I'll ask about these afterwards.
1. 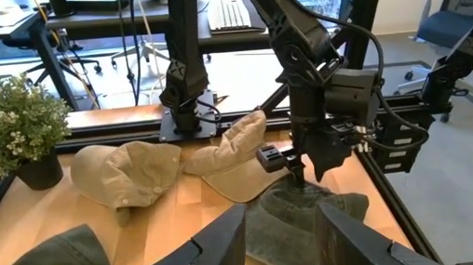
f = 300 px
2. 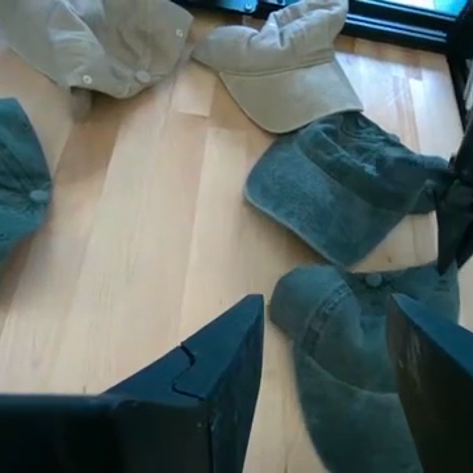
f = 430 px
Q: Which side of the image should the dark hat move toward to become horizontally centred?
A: left
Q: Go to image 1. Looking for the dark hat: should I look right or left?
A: left
